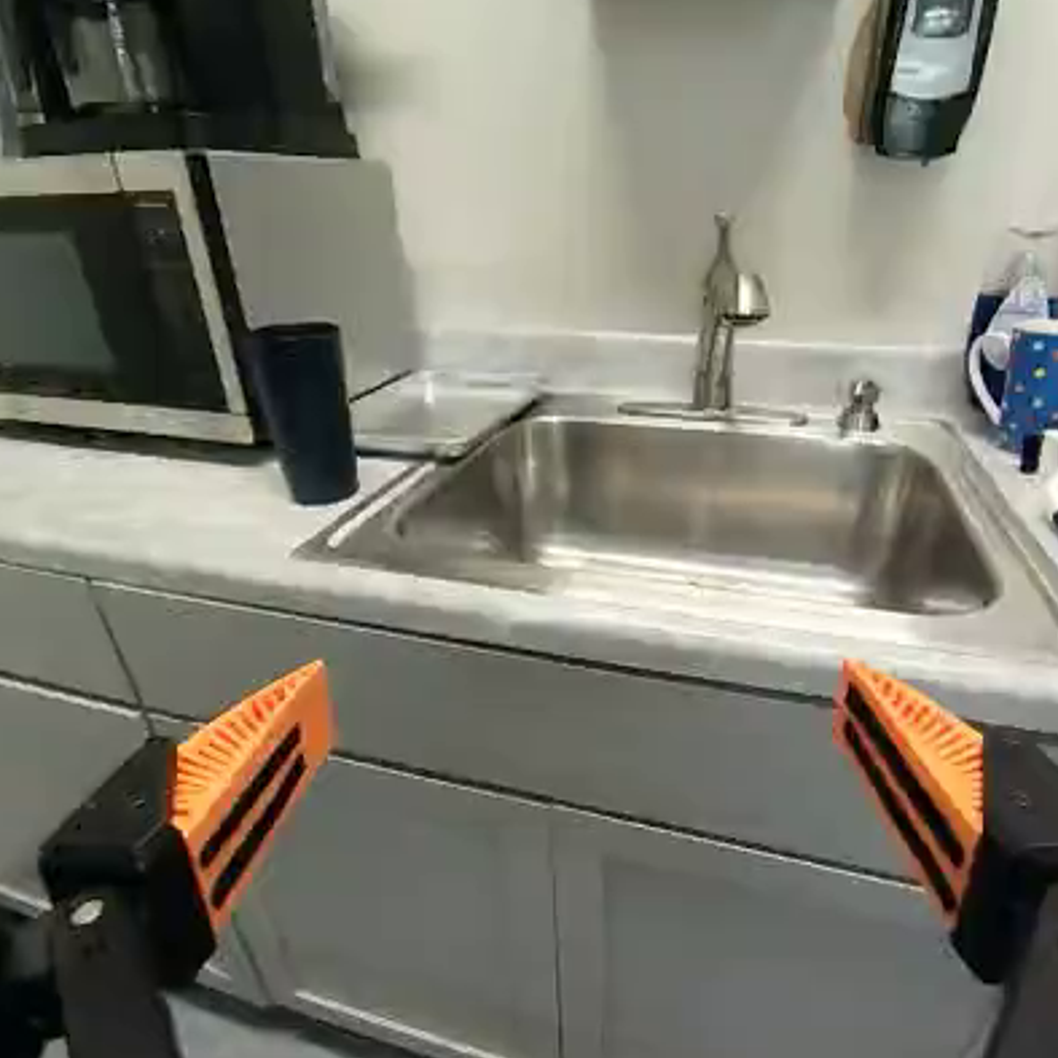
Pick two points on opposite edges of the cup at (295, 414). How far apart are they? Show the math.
Real span ≈ 8.1 cm
Endpoints: (264, 420), (348, 406)
Apparent span = sqrt((348 - 264)^2 + (420 - 406)^2) = 85 px
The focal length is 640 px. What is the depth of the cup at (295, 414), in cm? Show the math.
Depth = focal length * real span / apparent span = 640 * 8.1 / 85 = 61.0 cm
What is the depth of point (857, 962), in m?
0.565
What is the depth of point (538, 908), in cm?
64.1
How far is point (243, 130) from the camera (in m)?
0.675
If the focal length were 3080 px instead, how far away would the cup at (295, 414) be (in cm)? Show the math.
Depth = focal length * real span / apparent span = 3080 * 8.1 / 85 = 293.5 cm
